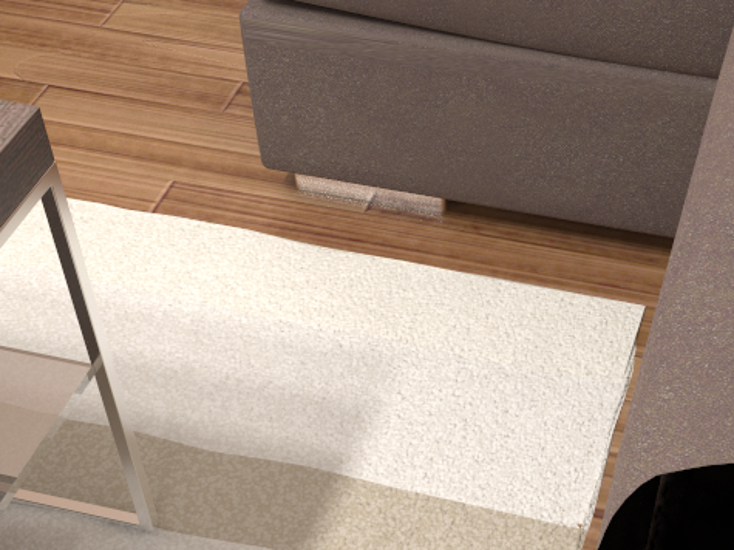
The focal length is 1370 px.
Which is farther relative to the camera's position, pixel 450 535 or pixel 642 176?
pixel 642 176

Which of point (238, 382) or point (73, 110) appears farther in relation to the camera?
point (73, 110)

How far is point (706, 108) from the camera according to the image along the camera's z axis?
1.62 m

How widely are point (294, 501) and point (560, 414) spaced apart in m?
0.33

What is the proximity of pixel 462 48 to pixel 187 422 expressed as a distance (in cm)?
56

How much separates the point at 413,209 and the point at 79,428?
56cm

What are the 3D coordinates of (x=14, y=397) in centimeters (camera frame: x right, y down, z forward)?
(-33, 12, 133)

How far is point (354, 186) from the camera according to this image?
194 cm

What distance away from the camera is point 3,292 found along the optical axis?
6.03 feet

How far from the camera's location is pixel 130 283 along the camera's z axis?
72.3 inches

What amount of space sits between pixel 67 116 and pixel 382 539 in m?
0.96

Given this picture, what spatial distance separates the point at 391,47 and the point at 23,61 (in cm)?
79

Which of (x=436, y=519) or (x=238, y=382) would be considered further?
(x=238, y=382)

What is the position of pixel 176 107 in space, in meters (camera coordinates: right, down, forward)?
(-0.29, -0.25, 2.15)

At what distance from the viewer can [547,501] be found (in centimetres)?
153

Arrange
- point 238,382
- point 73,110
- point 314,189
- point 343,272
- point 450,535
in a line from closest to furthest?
point 450,535
point 238,382
point 343,272
point 314,189
point 73,110

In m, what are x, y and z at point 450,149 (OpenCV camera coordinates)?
(0.11, -0.16, 1.79)

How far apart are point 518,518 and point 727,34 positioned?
60 cm

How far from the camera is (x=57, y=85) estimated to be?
7.25 feet

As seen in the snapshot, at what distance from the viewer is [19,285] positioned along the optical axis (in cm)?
185

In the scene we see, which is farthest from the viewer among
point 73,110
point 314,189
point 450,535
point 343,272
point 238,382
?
point 73,110

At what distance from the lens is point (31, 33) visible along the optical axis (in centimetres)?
233

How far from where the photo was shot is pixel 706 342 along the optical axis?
0.92 metres
